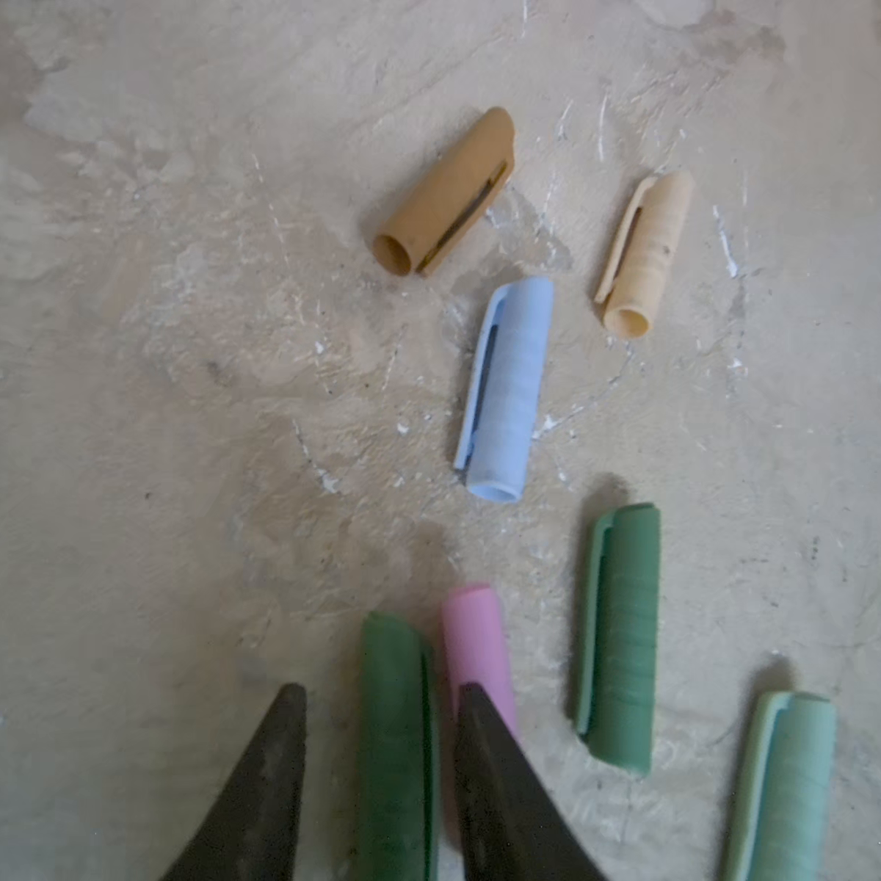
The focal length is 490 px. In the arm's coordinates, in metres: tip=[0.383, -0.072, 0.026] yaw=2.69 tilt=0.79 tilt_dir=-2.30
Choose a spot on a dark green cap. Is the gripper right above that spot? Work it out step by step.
Dark green cap: pixel (396, 762)
Spot straight below the gripper: (369, 714)
Offset right in the picture ~ 0.005 m
Offset up in the picture ~ -0.008 m
Picture right, in the arm's axes = (cos(yaw), sin(yaw)) = (cos(2.69), sin(2.69)) = (-0.900, 0.436)
Picture up, in the arm's axes = (-sin(yaw), cos(yaw)) = (-0.436, -0.900)
Move = offset right * picture right + offset up * picture up = 0.005 * (-0.900, 0.436) + (-0.008) * (-0.436, -0.900) = (-0.001, 0.009) m
New position = tip + move = (0.383, -0.072) + (-0.001, 0.009) = (0.382, -0.063) m
Distance to move = sqrt((-0.001)**2 + 0.009**2) = 0.009 m
Lined up (within 0.02 m)? 0.009 < 0.02, so yes
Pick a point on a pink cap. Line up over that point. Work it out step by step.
Pink cap: pixel (476, 641)
Spot straight below the gripper: (369, 714)
Offset right in the picture ~ 0.023 m
Offset up in the picture ~ 0.012 m
Picture right, in the arm's axes = (cos(yaw), sin(yaw)) = (cos(2.69), sin(2.69)) = (-0.900, 0.436)
Picture up, in the arm's axes = (-sin(yaw), cos(yaw)) = (-0.436, -0.900)
Move = offset right * picture right + offset up * picture up = 0.023 * (-0.900, 0.436) + 0.012 * (-0.436, -0.900) = (-0.026, -0.001) m
New position = tip + move = (0.383, -0.072) + (-0.026, -0.001) = (0.357, -0.073) m
Distance to move = sqrt((-0.026)**2 + (-0.001)**2) = 0.026 m
Lined up before the move (within 0.02 m)? 0.026 >= 0.02, so no
